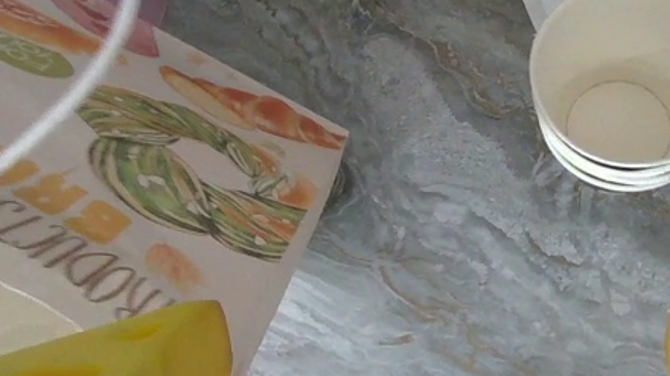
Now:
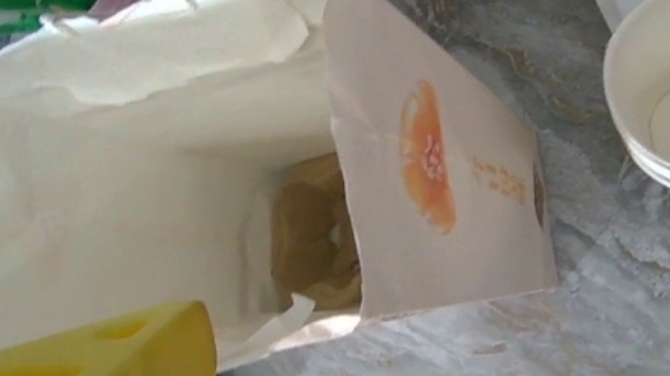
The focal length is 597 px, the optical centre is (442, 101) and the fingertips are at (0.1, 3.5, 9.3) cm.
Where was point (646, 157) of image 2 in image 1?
[564, 147]
